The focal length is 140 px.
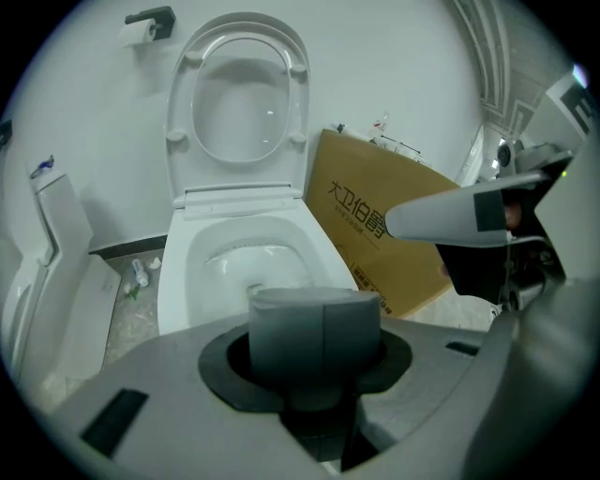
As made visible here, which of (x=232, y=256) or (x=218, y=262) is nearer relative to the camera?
(x=218, y=262)

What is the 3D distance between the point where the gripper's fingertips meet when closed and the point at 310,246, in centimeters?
21.9

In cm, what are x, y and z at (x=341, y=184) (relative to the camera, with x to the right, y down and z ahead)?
(17.4, -23.5, 57.3)

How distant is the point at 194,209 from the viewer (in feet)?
0.990

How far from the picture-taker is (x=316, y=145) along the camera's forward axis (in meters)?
0.679

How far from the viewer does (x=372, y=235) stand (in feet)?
1.579

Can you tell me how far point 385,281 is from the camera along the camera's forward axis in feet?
1.512

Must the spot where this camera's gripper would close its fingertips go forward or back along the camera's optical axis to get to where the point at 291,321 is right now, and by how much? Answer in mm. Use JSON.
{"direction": "back", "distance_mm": 53}

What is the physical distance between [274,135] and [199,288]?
43.1 cm

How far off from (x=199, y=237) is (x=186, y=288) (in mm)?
131

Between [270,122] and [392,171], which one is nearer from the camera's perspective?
[270,122]

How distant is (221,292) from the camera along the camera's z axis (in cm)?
35.3

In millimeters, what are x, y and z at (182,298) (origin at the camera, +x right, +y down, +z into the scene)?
(-183, 93, 171)

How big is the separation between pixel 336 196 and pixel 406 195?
315 mm

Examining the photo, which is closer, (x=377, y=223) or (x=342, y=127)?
(x=377, y=223)

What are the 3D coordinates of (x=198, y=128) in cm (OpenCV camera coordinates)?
(-25.7, -27.5, 25.3)

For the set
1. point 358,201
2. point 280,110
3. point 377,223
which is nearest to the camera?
point 280,110

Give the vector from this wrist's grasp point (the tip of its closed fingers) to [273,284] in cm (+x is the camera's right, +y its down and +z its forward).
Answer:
(-10.5, 10.6, 36.4)

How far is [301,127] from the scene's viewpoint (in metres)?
0.328

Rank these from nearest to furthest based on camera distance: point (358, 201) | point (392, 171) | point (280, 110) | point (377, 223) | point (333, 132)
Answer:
point (280, 110) < point (392, 171) < point (377, 223) < point (358, 201) < point (333, 132)

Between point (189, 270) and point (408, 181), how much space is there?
22.49 inches

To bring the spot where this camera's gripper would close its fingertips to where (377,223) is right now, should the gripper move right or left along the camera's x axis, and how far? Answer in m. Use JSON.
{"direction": "right", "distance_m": 0.256}

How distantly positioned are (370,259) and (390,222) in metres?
0.472

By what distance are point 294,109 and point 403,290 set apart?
637 mm

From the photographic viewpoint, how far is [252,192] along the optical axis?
14.75 inches

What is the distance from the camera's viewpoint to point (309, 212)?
1.356ft

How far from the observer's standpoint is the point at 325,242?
1.079ft
